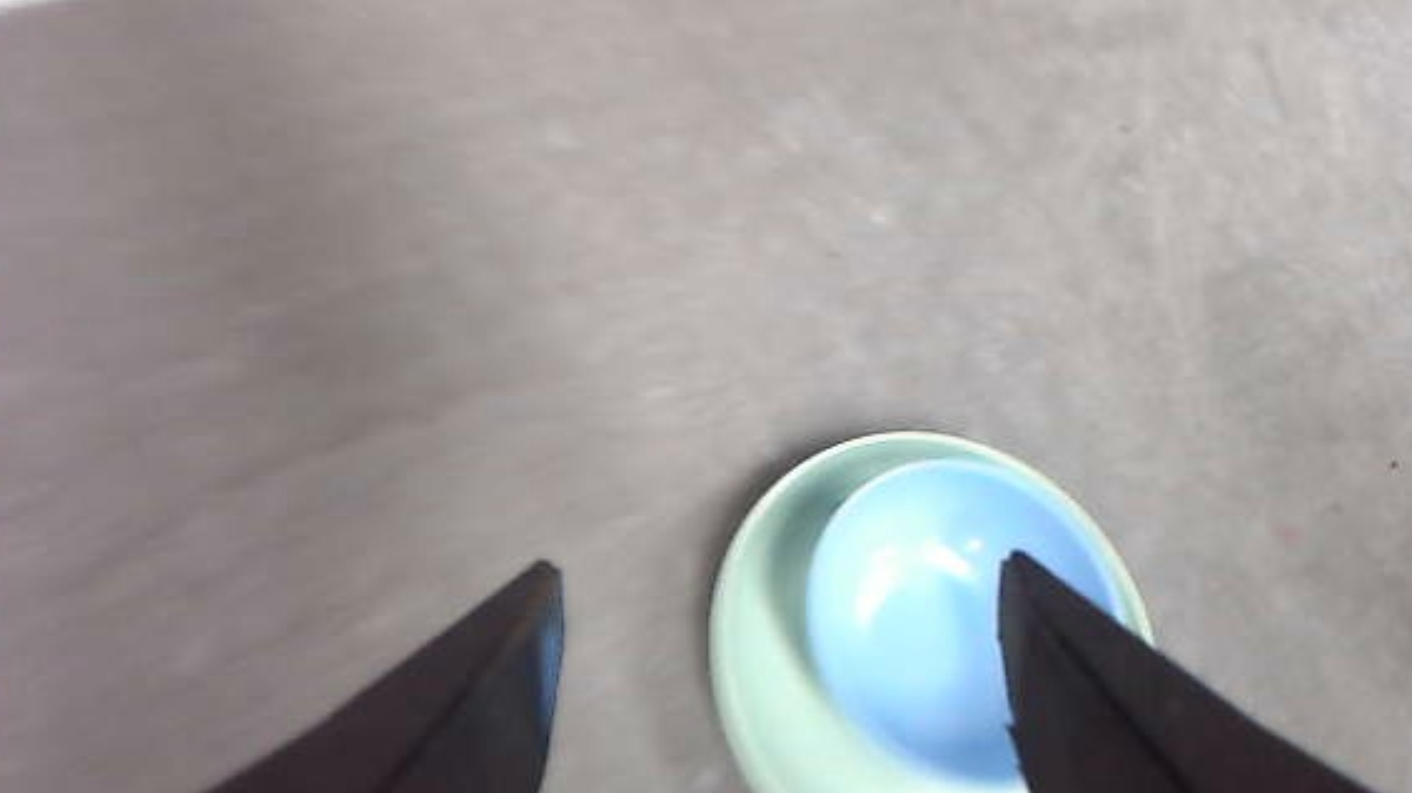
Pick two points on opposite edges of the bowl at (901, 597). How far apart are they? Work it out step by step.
Actual span ≈ 12.9 cm
Edge pixels: (871, 731), (1034, 479)
Span in the image = √((1034 − 871)² + (731 − 479)²) = 300 px
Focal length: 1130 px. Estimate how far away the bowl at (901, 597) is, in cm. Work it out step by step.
Distance = focal length × actual span ÷ span in the image = 1130 × 12.9 ÷ 300 = 48.6 cm
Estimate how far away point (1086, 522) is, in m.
0.553
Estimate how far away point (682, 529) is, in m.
0.513
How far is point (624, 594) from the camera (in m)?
0.494
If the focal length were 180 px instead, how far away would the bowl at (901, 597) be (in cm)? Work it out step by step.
Distance = focal length × actual span ÷ span in the image = 180 × 12.9 ÷ 300 = 7.7 cm
